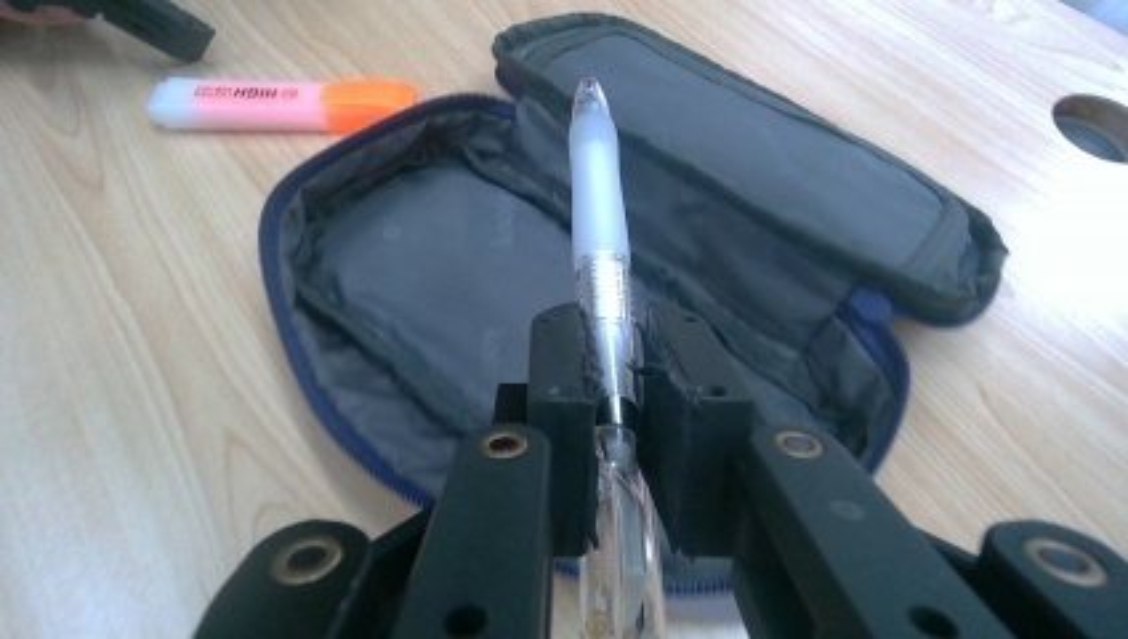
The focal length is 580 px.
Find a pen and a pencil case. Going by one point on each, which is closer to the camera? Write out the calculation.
Pen: at (200, 105), depth ~ 26.5 cm
Pencil case: at (802, 238), depth ~ 19.8 cm
Depths: 19.8 < 26.5
Closer: pencil case
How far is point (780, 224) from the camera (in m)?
0.202
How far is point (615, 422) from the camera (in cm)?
9.1
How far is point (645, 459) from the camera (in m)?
0.089
